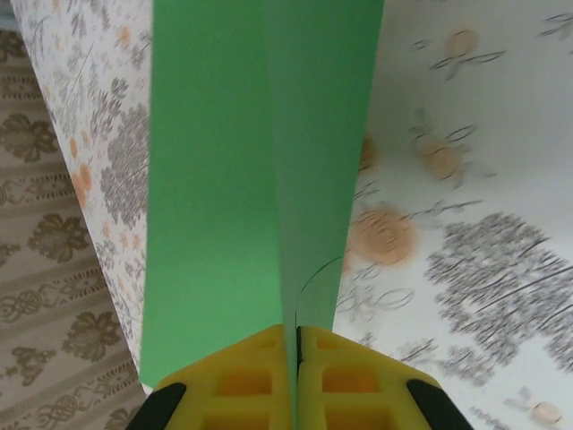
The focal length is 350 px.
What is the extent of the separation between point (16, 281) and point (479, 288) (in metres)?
0.50

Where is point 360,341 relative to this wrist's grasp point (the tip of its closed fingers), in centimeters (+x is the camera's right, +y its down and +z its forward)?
(3.6, 3.2, 9.0)

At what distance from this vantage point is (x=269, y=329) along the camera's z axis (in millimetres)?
88

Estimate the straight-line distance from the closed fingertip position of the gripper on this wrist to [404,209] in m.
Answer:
0.08

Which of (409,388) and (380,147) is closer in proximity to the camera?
(409,388)

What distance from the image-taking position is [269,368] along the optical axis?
0.07 metres

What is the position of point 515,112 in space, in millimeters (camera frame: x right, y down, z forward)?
(75, -34, 115)

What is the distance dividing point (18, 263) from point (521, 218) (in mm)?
519

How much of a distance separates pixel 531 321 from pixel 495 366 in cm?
2.6

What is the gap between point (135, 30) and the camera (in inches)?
10.08

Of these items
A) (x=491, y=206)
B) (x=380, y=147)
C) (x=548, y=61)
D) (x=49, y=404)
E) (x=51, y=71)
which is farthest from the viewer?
(x=49, y=404)

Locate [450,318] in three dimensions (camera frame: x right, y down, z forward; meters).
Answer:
(0.069, 0.044, 0.147)

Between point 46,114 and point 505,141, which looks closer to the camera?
point 505,141

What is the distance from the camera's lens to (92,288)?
479 mm

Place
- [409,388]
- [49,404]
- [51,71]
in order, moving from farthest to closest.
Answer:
[49,404] > [51,71] > [409,388]

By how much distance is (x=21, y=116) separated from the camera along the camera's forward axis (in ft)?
1.49

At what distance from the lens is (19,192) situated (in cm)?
43.9

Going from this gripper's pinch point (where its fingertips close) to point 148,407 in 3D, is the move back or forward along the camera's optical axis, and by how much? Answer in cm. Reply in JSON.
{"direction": "back", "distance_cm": 3.7}

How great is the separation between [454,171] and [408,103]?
3.2 cm

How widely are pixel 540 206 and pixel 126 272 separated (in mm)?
380

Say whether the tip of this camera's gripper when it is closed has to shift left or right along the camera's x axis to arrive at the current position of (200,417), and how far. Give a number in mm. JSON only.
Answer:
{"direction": "left", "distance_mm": 16}

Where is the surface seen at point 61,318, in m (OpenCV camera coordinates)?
(-0.296, 0.133, 0.448)

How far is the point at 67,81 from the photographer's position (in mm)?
366

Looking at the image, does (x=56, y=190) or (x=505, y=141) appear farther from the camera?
(x=56, y=190)

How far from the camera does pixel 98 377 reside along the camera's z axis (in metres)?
0.47

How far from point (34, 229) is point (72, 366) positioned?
0.601ft

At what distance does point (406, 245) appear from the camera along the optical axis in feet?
0.50
